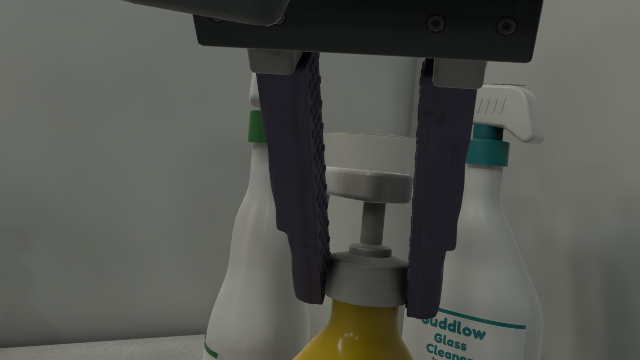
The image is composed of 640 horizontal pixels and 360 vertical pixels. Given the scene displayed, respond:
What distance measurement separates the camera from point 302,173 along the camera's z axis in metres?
0.182

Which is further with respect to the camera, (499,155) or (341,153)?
(341,153)

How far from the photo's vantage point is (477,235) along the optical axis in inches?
16.75

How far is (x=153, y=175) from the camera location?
60.6 centimetres

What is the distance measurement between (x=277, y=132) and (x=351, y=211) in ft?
1.301

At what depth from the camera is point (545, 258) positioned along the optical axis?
0.560 meters

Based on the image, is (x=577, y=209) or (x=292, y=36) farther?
(x=577, y=209)

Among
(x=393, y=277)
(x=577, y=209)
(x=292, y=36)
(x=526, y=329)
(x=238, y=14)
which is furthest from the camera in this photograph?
(x=577, y=209)

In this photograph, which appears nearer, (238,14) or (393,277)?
(238,14)

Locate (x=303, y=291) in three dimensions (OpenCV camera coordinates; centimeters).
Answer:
(-0.6, 4.1, 21.7)

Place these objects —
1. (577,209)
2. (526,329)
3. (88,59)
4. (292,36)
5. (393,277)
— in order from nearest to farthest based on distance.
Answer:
1. (292,36)
2. (393,277)
3. (526,329)
4. (577,209)
5. (88,59)

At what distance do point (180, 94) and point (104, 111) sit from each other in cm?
7.8

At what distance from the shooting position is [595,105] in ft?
1.712

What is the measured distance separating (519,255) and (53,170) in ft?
1.402

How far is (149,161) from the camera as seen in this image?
604mm

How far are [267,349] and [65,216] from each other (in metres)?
0.357

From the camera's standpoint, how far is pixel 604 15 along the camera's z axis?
519mm

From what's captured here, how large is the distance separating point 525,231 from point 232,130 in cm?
32.4

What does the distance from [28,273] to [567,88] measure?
538mm

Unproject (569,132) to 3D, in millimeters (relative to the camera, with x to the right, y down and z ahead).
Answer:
(232, -44, 544)

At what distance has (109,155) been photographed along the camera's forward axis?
1.918 feet

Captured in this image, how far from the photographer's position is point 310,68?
0.534ft

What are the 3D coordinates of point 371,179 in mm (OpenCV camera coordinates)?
(18, 0, 206)
